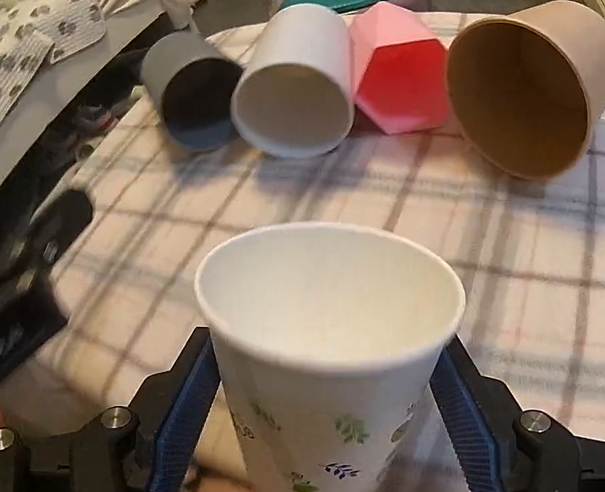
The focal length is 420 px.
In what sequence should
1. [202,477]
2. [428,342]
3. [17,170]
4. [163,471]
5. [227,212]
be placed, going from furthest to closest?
[17,170] > [227,212] > [202,477] > [428,342] > [163,471]

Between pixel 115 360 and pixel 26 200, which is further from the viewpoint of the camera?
pixel 26 200

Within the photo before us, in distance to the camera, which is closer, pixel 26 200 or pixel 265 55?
pixel 265 55

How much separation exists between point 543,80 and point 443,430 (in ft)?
0.729

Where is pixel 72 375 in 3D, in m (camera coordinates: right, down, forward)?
(-0.135, 0.076, 0.210)

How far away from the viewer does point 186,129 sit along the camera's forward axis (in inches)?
11.58

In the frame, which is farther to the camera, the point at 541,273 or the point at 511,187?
the point at 511,187

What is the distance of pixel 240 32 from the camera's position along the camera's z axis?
42.2cm

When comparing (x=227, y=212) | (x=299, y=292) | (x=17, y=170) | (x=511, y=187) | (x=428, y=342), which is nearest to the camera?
(x=428, y=342)

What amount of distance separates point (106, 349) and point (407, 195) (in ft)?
0.622

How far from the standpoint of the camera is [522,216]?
189 millimetres

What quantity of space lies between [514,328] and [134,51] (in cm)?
193.9

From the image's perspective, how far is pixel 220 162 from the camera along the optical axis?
28.2cm

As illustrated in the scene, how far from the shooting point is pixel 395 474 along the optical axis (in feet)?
0.458

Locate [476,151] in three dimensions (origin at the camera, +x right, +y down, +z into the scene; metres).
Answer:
(0.101, -0.054, 0.223)

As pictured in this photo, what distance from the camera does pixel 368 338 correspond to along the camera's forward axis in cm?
11.7

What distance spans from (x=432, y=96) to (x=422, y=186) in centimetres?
5.7

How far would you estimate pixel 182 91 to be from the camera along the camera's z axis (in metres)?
0.279

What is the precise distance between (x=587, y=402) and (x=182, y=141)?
0.286 metres

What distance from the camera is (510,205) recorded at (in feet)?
0.640

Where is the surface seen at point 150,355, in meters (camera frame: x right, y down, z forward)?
(-0.080, 0.058, 0.204)

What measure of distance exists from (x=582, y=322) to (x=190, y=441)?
160mm

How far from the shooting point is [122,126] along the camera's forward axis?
366mm
